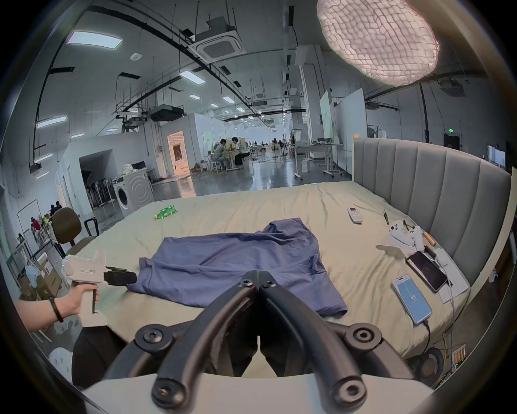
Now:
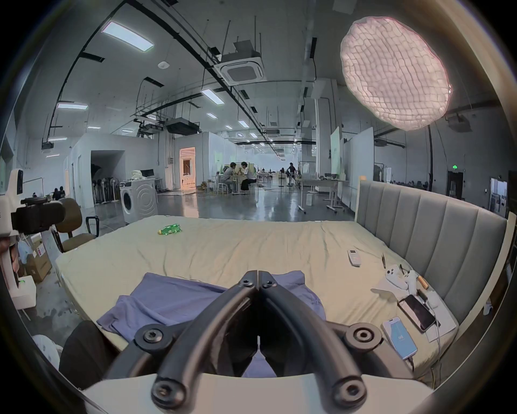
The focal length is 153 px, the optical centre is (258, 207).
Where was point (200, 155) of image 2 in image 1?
[189, 138]
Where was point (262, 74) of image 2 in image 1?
[241, 47]
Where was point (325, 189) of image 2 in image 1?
[320, 154]
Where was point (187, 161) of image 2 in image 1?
[177, 146]
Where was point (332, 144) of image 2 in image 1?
[322, 109]
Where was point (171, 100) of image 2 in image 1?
[150, 89]
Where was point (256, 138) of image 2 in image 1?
[243, 112]
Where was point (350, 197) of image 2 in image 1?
[346, 160]
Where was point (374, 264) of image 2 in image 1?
[376, 220]
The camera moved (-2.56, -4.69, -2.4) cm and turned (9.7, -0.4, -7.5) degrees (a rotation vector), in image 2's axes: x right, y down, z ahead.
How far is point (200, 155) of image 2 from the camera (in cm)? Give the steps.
Same point in image 1: (189, 138)
Lens distortion: too large to triangulate
Depth by eye: about 706.4 cm
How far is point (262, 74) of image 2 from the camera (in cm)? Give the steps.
Same point in image 1: (241, 47)
Lens distortion: too large to triangulate
Depth by eye: about 269.9 cm
